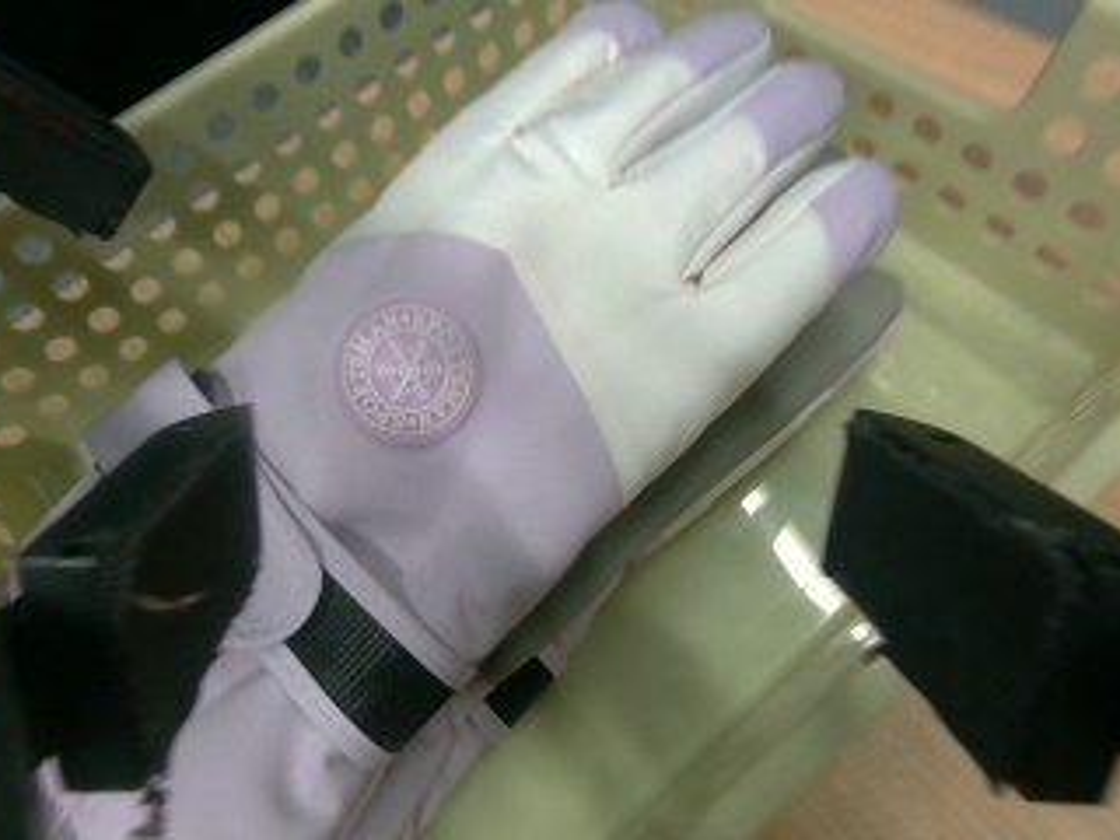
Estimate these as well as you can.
> Given that the round snowflake badge at (411,358) won't move, must the glove at (596,257) go left or right to reach it? Format: JSON
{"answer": "left"}
> With the gripper fingers opening to 5.3cm, is the round snowflake badge at (411,358) narrow enough to fit between them? Format: JSON
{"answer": true}
